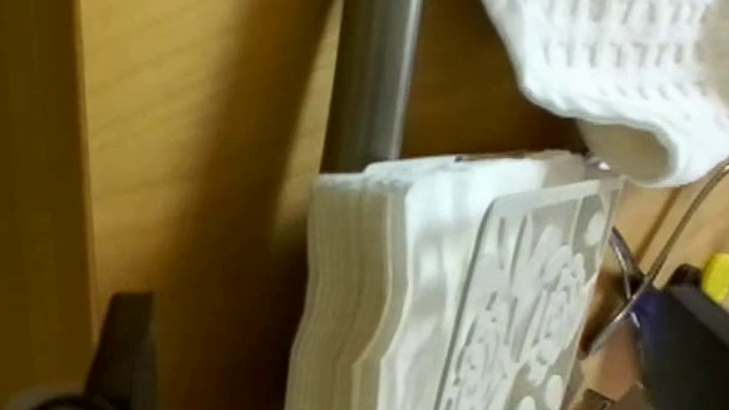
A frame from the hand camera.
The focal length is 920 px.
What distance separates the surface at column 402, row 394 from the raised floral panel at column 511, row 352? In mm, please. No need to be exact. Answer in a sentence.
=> The real-world distance between the surface at column 402, row 394 and the raised floral panel at column 511, row 352 is approximately 68mm.
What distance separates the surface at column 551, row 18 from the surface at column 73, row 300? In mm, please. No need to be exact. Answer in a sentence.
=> The real-world distance between the surface at column 551, row 18 and the surface at column 73, row 300 is approximately 200mm.
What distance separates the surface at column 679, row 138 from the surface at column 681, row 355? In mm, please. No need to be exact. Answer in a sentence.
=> The real-world distance between the surface at column 679, row 138 and the surface at column 681, row 355 is approximately 183mm.
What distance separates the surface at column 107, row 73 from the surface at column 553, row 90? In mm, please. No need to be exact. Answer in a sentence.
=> The real-world distance between the surface at column 107, row 73 and the surface at column 553, row 90 is approximately 159mm.
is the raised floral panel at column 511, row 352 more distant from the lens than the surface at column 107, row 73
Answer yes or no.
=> yes
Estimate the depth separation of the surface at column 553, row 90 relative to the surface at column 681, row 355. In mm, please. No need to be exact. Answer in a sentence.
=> Compared with the surface at column 681, row 355, the surface at column 553, row 90 is farther from the lens by 160mm.
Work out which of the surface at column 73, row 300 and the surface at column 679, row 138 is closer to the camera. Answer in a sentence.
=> The surface at column 73, row 300 and the surface at column 679, row 138 differ in depth, and the closer of them is the surface at column 73, row 300.
